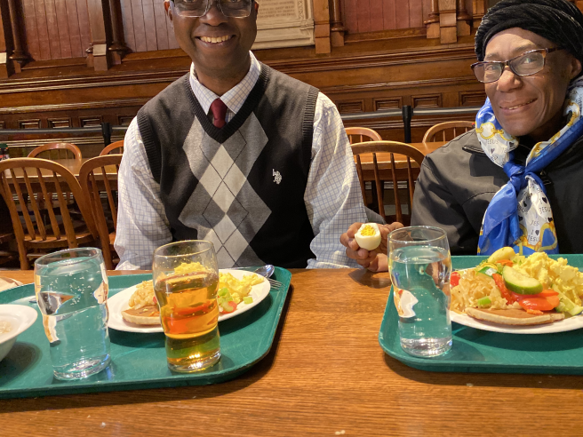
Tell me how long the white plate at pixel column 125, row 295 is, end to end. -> Maybe 20.6 centimeters.
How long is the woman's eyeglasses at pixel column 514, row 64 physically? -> Roughly 14.7 centimeters at its longest.
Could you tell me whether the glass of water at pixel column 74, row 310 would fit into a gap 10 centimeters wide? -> yes
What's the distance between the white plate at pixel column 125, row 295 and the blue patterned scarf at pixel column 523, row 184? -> Looks like 62.9 centimeters.
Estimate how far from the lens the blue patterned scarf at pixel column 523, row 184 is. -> Around 113.9 centimeters.
